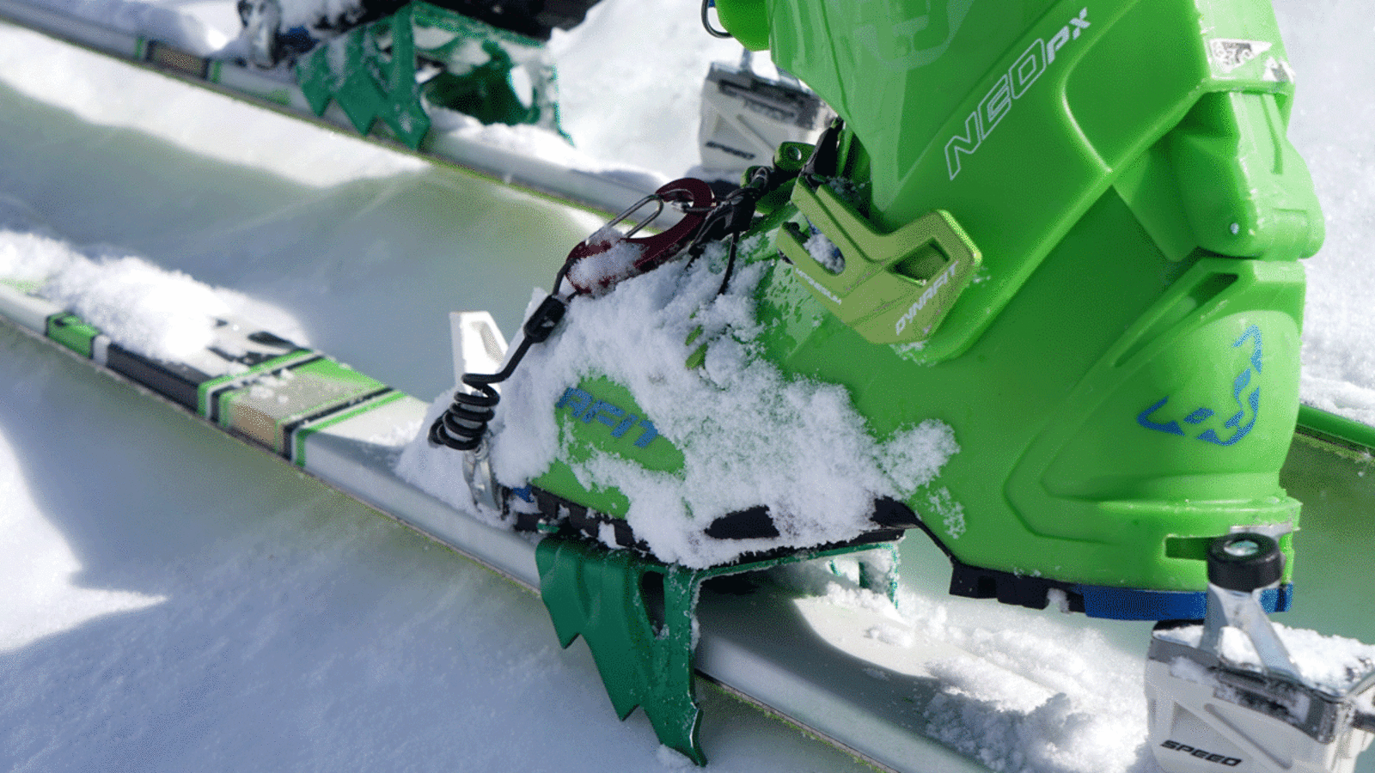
> I'd like the distance from the camera to the green buckle lever. Measure in centimetres. Roughly is fine. Number only.
51
